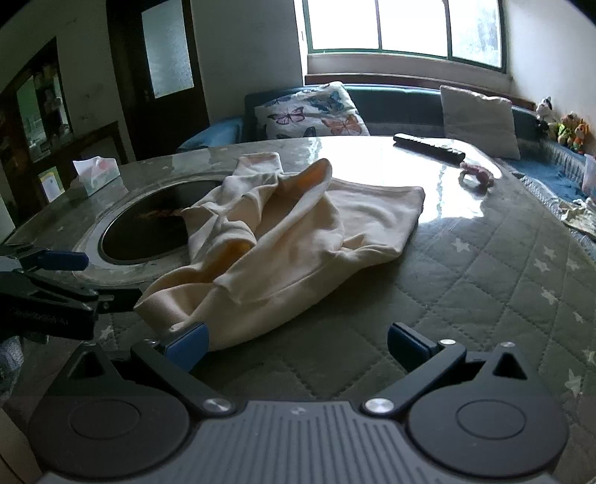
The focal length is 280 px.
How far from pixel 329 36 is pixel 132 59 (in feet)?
6.19

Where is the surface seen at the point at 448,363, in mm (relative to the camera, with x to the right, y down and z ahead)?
(46, 32, 71)

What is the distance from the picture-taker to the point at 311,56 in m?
2.03

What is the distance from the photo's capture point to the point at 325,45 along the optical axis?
205.8cm

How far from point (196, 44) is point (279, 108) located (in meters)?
1.00

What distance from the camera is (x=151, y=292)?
175 millimetres

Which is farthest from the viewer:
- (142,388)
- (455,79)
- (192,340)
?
(455,79)

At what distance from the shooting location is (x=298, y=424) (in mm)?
50

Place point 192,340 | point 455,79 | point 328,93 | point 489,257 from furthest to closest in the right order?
point 455,79 > point 328,93 > point 489,257 > point 192,340

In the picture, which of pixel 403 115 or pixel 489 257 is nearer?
pixel 489 257

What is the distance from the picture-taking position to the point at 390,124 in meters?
1.67

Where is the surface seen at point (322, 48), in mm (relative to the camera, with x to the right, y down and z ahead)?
(234, -1998, 2075)

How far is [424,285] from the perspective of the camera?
0.718 ft

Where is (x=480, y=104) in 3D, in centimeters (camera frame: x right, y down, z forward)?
(123.8, -104.0, 135.9)

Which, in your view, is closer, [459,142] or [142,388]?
[142,388]

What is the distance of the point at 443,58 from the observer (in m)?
1.89

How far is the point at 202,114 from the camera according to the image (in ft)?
6.58

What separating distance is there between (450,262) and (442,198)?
0.14 meters

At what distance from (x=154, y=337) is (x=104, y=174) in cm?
59.5

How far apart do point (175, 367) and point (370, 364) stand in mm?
134

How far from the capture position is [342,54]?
1.98 m

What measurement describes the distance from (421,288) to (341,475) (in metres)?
0.20

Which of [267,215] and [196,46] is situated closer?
[267,215]
